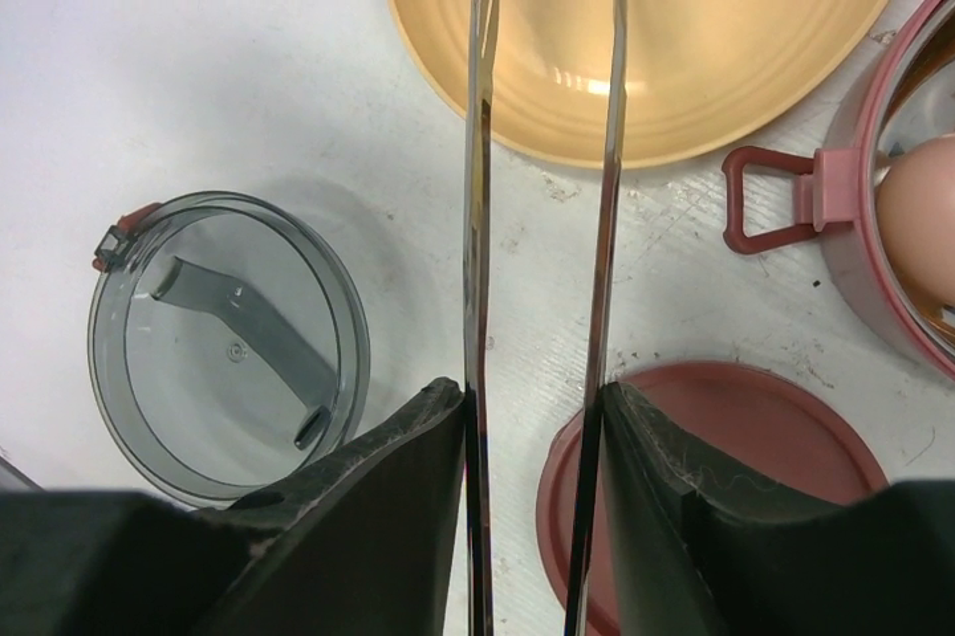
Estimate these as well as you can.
> is the yellow plate at (727, 56) close enough for the fingertips if they can only reach 20 cm? Yes or no?
Yes
> In the frame, is the yellow plate at (727, 56) to the right or to the left of the container at (231, 358)?
right
> Direction in the image for moving the yellow plate at (727, 56) to the container at (231, 358)? Answer up or down.
down
